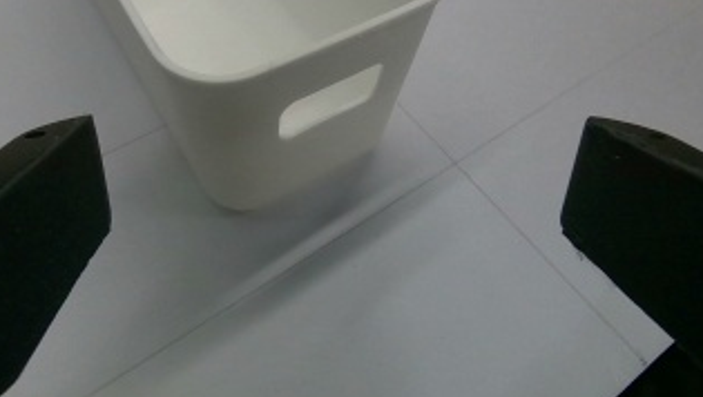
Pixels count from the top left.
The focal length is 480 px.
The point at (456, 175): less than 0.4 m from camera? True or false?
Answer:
True.
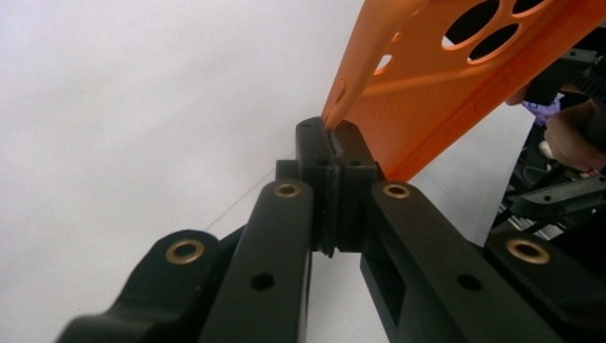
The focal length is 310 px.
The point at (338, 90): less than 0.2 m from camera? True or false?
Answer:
True.
